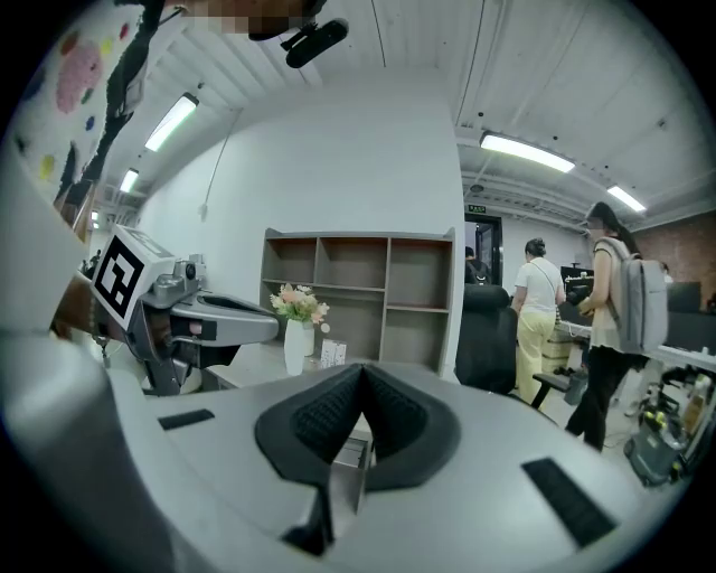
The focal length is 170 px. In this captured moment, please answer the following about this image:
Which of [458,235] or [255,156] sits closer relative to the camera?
[458,235]

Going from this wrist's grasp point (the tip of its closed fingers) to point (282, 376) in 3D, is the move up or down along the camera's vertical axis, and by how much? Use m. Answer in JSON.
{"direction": "down", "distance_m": 0.287}

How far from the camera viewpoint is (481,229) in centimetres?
344.1

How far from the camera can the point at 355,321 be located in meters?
0.806

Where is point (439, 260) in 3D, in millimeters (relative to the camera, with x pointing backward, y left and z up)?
(-729, -351, 105)

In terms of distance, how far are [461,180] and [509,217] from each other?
3716mm

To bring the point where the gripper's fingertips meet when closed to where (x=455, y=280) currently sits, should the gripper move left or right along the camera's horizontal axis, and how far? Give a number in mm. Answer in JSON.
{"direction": "right", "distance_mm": 432}

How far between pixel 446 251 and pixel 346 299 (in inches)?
20.05

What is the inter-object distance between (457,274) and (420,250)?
204 mm

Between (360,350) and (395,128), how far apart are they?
126.0cm

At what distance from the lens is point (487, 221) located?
317.4 cm

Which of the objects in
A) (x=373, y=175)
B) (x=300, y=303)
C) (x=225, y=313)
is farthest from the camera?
(x=373, y=175)

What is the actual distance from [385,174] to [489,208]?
3.201m

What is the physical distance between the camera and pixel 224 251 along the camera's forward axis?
3.307ft

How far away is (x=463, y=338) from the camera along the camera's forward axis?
3.077 ft

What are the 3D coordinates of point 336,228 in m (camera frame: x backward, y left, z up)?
(-0.830, 0.133, 0.277)

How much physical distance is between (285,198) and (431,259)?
0.883m

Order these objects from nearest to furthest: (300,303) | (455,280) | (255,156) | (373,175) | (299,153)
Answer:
(300,303) < (455,280) < (373,175) < (299,153) < (255,156)

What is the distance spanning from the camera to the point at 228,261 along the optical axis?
3.255 ft

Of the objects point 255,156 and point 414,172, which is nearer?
point 414,172

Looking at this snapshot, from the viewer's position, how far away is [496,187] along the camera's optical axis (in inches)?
81.81

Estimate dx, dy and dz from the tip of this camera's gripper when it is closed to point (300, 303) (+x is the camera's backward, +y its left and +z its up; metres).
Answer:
(-0.450, 0.206, -0.018)

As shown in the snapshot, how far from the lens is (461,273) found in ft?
2.307

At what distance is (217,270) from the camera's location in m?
1.022

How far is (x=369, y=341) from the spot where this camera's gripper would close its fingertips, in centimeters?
72.3

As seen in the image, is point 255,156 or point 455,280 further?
point 255,156

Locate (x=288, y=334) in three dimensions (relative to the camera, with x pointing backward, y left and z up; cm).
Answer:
(-55.9, 26.5, -18.1)
